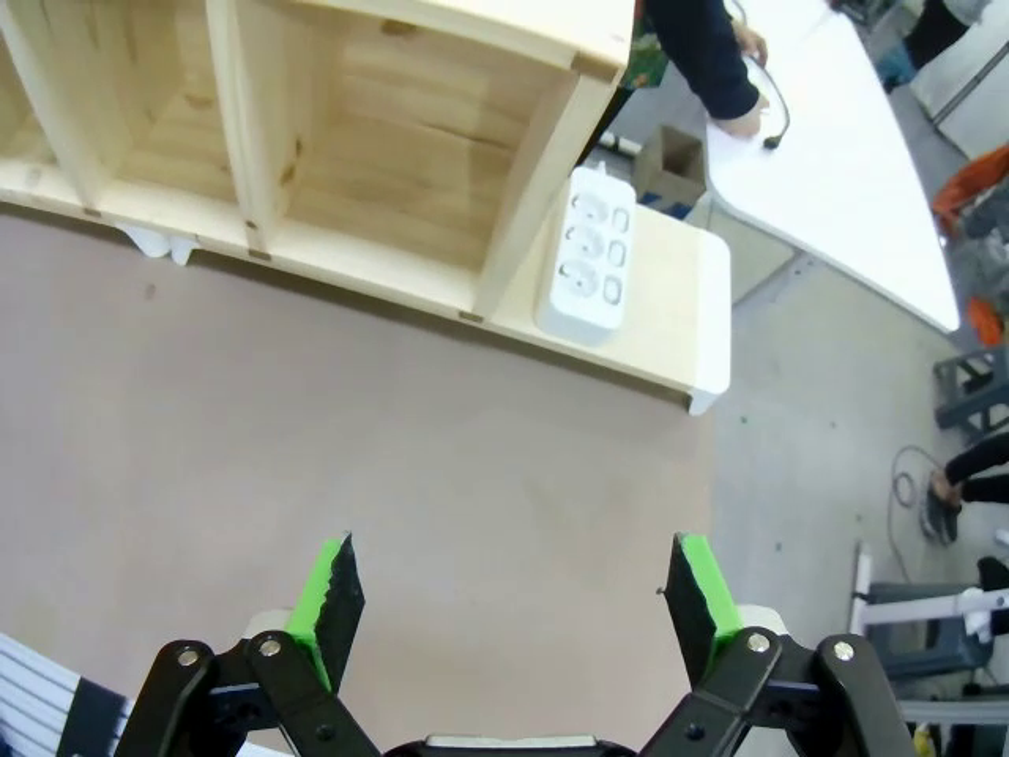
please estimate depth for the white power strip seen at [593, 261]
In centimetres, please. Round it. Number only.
50
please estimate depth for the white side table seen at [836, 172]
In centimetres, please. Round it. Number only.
87
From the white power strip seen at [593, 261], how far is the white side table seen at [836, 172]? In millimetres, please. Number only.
696
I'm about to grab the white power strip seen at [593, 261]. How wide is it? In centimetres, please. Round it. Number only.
7
